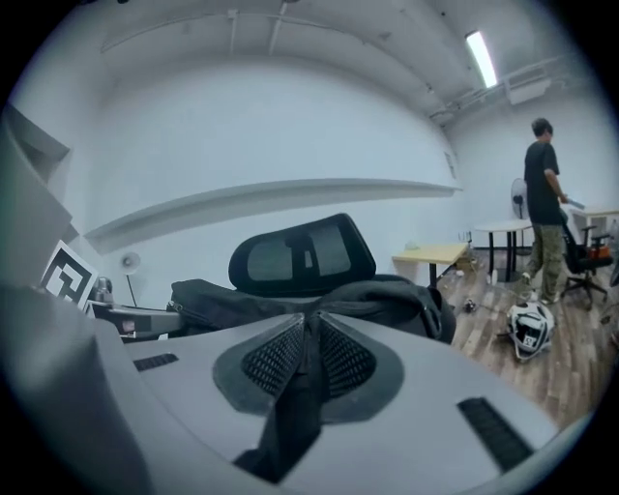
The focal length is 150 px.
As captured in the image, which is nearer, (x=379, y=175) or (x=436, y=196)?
(x=379, y=175)

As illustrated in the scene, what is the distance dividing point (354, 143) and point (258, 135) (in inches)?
31.01

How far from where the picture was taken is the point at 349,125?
1.072 m

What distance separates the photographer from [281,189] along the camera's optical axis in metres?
0.963

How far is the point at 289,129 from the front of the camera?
0.863m

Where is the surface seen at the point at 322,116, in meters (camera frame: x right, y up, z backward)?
(0.095, 1.059, -0.968)

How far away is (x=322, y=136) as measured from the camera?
0.961 metres

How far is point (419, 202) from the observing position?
1611mm

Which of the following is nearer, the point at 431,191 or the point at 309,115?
the point at 309,115

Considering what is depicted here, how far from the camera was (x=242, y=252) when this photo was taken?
376mm

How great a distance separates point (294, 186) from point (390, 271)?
1.203 m

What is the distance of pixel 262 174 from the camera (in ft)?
2.615

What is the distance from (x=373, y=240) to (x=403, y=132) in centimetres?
153.4

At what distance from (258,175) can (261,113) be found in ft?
1.668

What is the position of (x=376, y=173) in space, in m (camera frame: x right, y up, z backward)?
(0.584, 0.637, -1.157)

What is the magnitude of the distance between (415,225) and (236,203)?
188.4cm

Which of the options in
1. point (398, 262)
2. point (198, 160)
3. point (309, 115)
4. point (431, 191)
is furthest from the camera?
point (431, 191)

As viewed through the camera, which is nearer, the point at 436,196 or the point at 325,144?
the point at 325,144

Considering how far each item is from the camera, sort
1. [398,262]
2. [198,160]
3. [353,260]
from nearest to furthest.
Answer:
[353,260]
[198,160]
[398,262]

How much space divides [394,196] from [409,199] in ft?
1.034

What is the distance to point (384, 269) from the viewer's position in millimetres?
1327

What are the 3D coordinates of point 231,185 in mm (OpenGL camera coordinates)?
(-446, 338, -729)

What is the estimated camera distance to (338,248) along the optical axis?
287 mm
